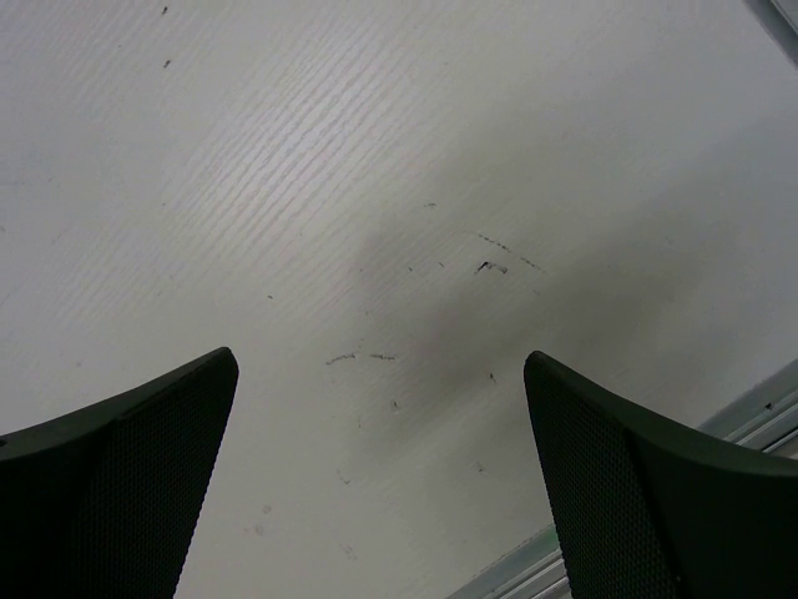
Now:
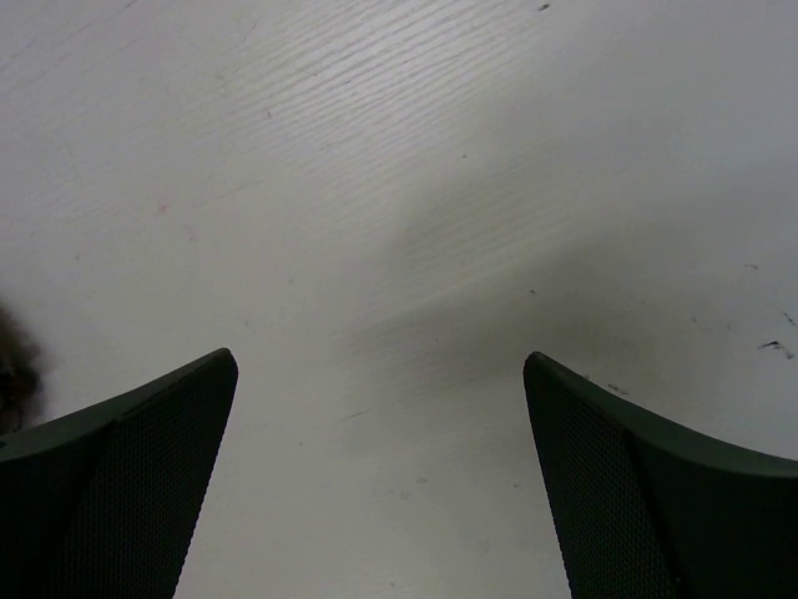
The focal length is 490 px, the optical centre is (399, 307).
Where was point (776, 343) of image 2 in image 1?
[484, 263]
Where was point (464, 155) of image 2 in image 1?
[159, 204]
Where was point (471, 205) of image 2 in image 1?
[184, 243]
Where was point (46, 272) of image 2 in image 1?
out of view
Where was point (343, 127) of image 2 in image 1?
[60, 219]
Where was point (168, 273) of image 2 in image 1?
out of view
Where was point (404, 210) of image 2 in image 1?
[136, 268]
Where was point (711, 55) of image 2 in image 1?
[301, 52]
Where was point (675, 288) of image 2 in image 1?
[377, 248]
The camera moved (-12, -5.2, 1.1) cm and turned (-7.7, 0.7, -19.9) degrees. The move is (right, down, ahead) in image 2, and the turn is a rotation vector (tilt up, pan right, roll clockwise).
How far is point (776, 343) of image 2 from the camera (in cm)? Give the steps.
Same point in image 1: (484, 263)
Lens distortion: small
Without the rotation = (484, 263) rotated by (7.7, -0.7, 19.9) degrees = (501, 228)
Parallax in x = 501 - 776 = -275 px
Pixels from centre = 501 - 399 = 102 px
Depth = (focal length * move right - pixels from centre * move ahead) / parallax = (490 * (-12) - 102 * 1.1) / (-275) = (-5880 - 112.2) / (-275) = -5992.2 / (-275) = 21.8 cm
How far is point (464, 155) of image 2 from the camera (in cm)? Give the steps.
Same point in image 1: (159, 204)
Lens distortion: small
Without the rotation = (159, 204) rotated by (7.7, -0.7, 19.9) degrees = (203, 51)
Parallax in x = 203 - 464 = -261 px
Pixels from centre = 203 - 399 = -196 px
Depth = (focal length * move right - pixels from centre * move ahead) / parallax = (490 * (-12) - (-196) * 1.1) / (-261) = (-5880 - (-215.6)) / (-261) = -5664.4 / (-261) = 21.7 cm
